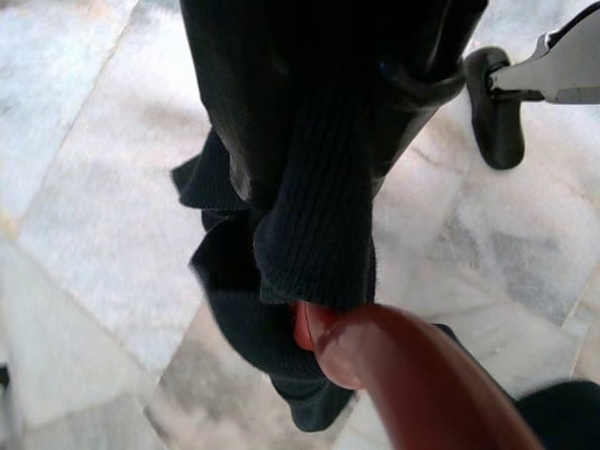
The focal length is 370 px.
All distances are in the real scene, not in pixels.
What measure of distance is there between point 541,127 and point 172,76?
1.926ft

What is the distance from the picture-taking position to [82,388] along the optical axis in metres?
0.618

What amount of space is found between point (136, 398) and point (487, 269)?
0.613 metres

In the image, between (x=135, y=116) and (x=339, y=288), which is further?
(x=135, y=116)

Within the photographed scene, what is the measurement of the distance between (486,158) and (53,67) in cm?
69.4

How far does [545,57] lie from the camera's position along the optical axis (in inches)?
16.00

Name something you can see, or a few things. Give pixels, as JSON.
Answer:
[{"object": "smooth red hanger", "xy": [412, 384]}]

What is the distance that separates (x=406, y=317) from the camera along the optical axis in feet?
0.186

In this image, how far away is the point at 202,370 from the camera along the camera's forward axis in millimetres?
614

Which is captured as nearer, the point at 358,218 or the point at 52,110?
the point at 358,218

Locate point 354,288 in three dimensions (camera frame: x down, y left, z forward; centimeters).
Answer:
(0.9, -0.9, 6.2)

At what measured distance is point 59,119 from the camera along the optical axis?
0.590 m

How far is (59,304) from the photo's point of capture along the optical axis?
608mm

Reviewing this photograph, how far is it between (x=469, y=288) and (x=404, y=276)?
0.108 meters

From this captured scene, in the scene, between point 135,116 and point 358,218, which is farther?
point 135,116

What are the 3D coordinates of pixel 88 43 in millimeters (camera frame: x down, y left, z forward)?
(-296, 331, 582)

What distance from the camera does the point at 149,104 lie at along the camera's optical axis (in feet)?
1.927

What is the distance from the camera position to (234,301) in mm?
116
